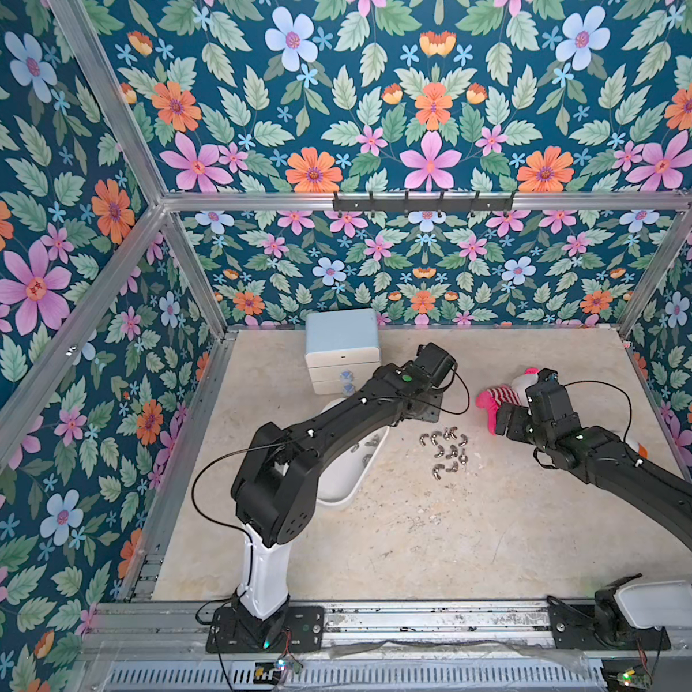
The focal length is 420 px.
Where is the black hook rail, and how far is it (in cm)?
(405, 203), 93.7 cm
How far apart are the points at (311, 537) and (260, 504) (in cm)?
39.9
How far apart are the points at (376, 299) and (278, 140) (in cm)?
46.4
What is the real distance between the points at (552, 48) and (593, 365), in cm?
73.3
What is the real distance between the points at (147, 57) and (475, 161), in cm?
63.7
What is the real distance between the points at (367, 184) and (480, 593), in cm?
87.3
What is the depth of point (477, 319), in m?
1.248
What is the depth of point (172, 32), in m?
0.720
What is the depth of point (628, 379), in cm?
112.4
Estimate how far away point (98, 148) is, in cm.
78.4
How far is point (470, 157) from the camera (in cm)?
89.0
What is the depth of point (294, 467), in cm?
48.6
